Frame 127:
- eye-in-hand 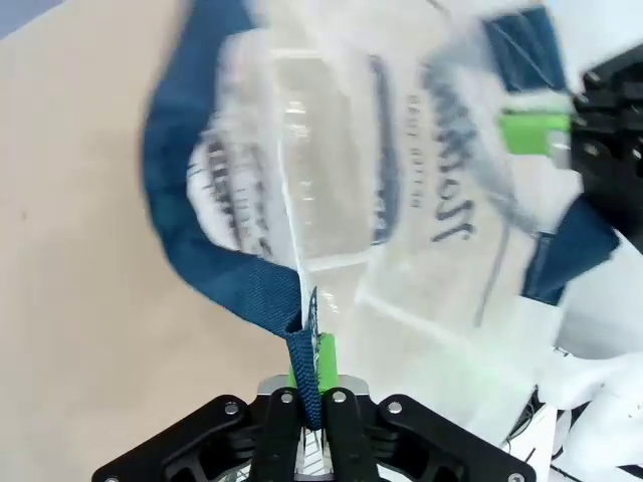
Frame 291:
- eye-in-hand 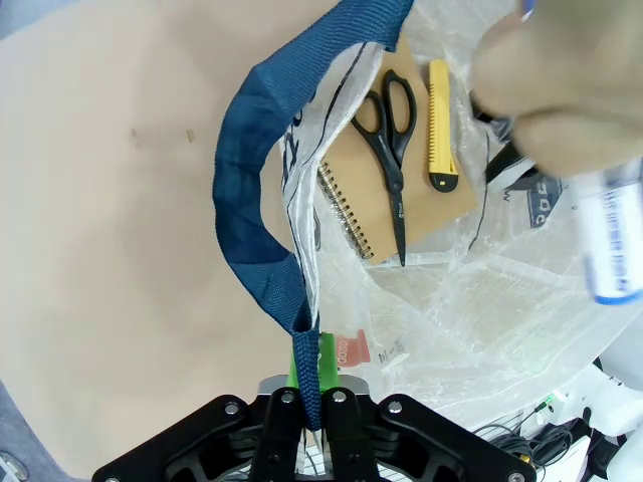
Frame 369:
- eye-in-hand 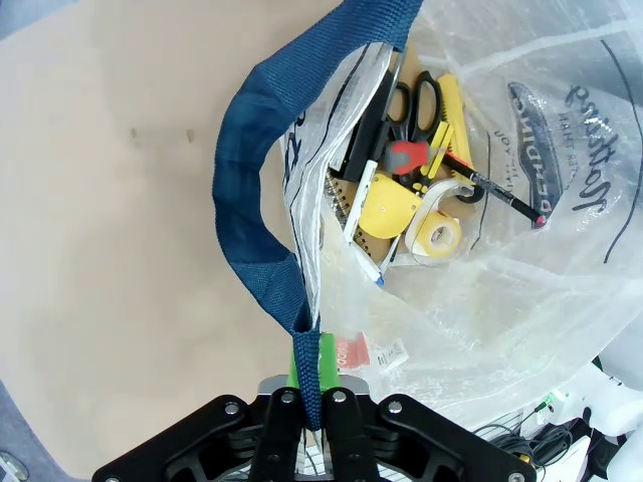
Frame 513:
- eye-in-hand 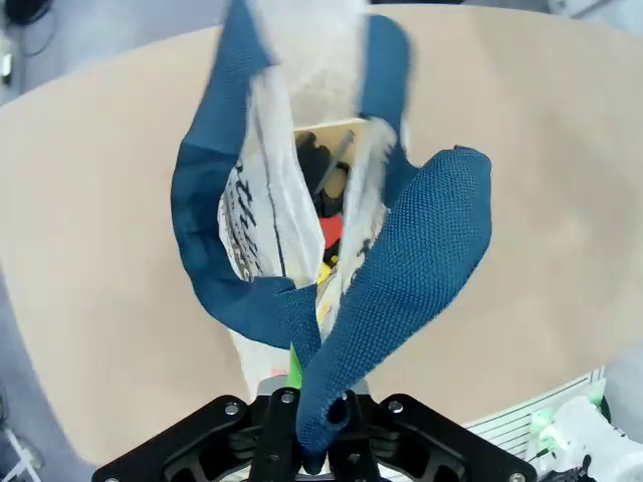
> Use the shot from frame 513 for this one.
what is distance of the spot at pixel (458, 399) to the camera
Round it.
47 cm
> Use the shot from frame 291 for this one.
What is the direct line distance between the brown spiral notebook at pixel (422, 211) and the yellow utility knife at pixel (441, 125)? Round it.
10 cm
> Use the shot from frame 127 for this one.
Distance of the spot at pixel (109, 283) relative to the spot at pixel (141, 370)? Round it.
11 cm
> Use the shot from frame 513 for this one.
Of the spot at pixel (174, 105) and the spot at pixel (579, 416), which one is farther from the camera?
the spot at pixel (579, 416)
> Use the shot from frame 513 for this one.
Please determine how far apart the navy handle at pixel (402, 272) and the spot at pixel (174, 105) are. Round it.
39 cm
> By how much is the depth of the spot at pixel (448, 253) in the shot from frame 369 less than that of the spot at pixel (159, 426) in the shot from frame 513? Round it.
7 cm
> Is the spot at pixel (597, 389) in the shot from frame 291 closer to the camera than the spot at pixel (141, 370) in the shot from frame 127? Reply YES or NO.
NO
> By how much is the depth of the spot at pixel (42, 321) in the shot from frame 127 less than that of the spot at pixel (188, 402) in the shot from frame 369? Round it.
9 cm
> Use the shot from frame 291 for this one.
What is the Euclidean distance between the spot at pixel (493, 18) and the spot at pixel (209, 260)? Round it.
45 cm
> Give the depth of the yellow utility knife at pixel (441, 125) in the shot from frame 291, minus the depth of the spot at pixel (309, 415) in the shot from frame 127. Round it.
25 cm
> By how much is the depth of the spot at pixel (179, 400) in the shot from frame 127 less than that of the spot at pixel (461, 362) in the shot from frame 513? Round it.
8 cm
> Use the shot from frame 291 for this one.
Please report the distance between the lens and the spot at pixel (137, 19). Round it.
29 cm
